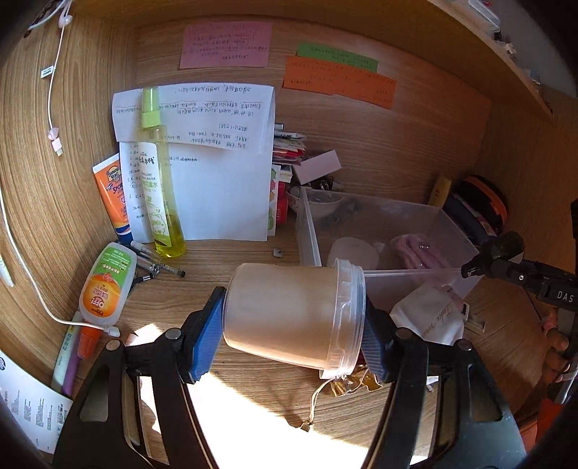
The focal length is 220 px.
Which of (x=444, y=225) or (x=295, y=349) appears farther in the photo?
(x=444, y=225)

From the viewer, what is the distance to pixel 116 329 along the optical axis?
0.165 metres

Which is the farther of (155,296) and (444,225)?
(444,225)

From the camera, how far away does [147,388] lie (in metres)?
0.133

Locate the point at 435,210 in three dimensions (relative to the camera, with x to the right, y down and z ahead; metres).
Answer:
(0.259, -0.040, 0.330)

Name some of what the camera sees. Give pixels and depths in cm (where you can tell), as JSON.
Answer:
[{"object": "yellow spray bottle", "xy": [159, 188], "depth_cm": 21.5}, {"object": "white plastic jar", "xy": [289, 314], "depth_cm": 9.5}, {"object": "white cloth pouch", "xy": [430, 318], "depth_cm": 16.1}, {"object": "clear plastic bin", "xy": [415, 285]}]

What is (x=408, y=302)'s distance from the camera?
0.185m

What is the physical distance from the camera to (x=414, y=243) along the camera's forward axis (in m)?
0.308

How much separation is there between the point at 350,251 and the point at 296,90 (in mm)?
274

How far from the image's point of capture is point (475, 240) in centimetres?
34.3

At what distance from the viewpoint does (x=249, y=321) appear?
3.83 inches

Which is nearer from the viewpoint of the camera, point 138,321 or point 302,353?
point 302,353

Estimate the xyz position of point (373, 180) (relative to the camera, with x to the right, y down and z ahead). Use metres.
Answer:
(0.177, -0.111, 0.436)

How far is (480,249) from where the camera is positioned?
364mm

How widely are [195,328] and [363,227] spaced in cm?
31.9

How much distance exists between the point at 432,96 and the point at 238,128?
415 millimetres

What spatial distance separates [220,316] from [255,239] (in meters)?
0.226

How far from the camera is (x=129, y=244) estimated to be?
27.3 cm
